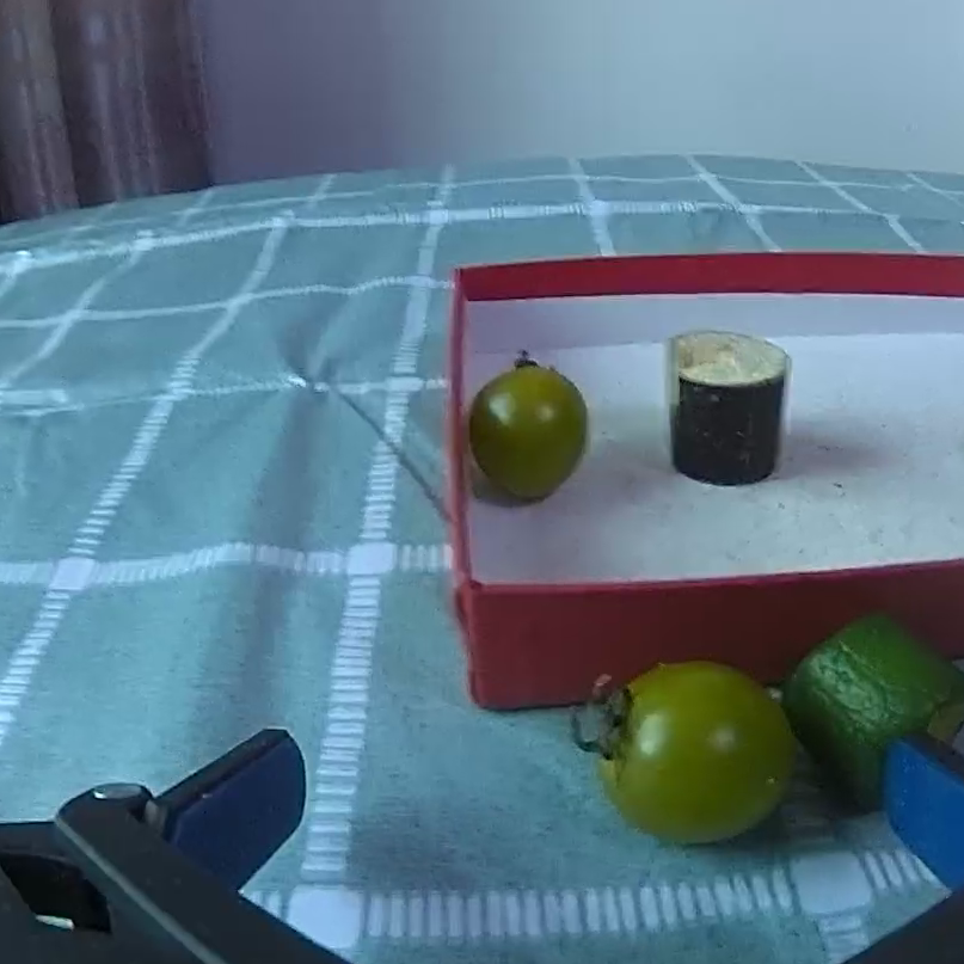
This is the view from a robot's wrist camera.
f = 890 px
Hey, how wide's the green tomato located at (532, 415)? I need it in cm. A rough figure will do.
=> I'd put it at 3 cm.
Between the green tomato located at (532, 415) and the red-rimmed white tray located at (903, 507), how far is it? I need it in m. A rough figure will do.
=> 0.11 m
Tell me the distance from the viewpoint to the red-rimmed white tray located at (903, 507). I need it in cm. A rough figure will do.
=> Somewhere near 25 cm.
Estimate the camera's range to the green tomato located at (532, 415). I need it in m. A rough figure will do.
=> I'd say 0.24 m.
